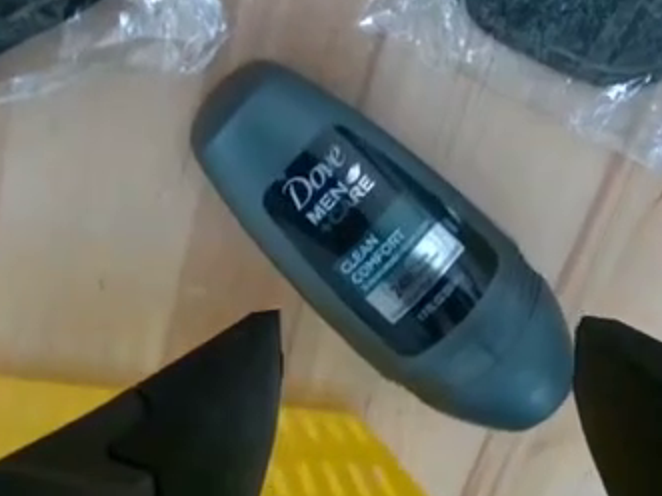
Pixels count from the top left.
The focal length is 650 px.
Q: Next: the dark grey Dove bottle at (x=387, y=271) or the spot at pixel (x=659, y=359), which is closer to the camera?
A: spot at pixel (x=659, y=359)
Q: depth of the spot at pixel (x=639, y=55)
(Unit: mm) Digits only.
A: 165
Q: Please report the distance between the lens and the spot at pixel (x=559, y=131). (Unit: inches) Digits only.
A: 7.0
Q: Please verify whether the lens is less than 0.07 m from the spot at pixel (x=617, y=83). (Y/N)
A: N
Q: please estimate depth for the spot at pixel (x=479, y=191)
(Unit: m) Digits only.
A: 0.180
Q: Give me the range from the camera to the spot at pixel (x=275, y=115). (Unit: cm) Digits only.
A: 14.1
